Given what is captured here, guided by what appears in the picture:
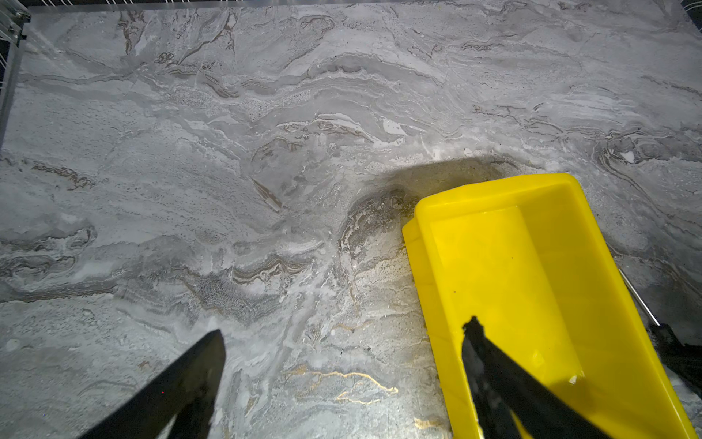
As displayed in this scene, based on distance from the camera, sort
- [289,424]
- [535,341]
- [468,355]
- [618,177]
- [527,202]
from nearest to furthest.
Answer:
[468,355], [289,424], [535,341], [527,202], [618,177]

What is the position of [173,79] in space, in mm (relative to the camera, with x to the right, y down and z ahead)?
(-239, -169, 337)

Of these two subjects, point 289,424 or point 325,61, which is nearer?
point 289,424

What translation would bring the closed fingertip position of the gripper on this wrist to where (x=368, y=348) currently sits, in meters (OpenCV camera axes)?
(0.022, 0.087, 0.167)

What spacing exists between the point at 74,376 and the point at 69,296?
75mm

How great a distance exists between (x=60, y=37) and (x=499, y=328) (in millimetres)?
676

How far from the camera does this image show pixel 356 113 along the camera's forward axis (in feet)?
1.12

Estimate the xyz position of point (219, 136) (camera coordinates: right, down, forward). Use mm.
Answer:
(-165, -90, 318)

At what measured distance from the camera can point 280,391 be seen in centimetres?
24.7

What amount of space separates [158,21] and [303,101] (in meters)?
0.25

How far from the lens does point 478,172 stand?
329 mm

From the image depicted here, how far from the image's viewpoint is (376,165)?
0.32 meters

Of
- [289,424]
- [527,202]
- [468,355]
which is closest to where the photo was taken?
[468,355]

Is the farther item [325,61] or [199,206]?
[325,61]

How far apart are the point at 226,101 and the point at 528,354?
46.6cm

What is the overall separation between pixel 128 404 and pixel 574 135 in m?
0.50

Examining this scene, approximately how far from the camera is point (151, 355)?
250 mm

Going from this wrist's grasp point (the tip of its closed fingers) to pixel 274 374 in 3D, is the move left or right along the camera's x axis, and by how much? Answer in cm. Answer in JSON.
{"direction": "left", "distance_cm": 7.4}

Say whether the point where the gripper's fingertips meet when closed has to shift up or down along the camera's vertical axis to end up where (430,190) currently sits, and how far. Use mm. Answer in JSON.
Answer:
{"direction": "up", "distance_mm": 75}

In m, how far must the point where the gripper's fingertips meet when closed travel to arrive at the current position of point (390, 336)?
0.19

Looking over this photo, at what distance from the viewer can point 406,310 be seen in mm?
275

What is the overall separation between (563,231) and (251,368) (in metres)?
0.36

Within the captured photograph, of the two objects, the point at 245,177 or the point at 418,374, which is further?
the point at 245,177

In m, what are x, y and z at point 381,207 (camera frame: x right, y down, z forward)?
(0.043, -0.004, 0.306)

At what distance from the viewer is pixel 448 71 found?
373 millimetres

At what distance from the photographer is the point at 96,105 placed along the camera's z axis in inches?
12.57

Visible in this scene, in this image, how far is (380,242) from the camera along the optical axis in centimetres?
29.4
